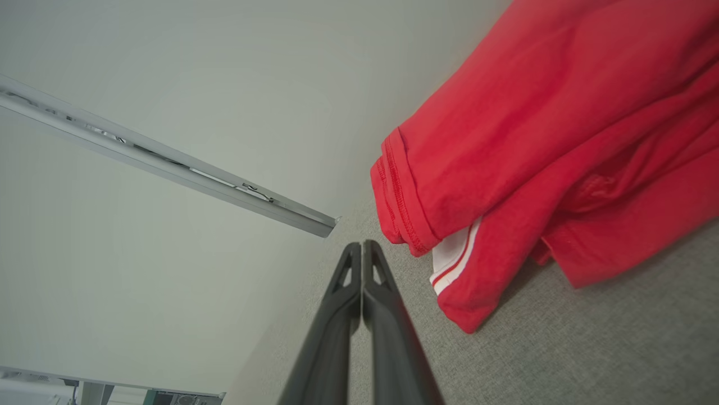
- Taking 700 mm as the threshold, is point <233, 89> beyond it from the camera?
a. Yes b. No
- b
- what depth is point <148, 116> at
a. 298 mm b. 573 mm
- b
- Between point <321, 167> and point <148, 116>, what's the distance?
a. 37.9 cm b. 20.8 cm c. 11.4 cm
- a
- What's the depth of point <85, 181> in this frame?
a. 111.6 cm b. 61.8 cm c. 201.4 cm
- b
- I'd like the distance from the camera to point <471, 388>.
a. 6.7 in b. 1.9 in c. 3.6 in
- a
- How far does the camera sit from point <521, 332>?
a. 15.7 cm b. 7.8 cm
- a
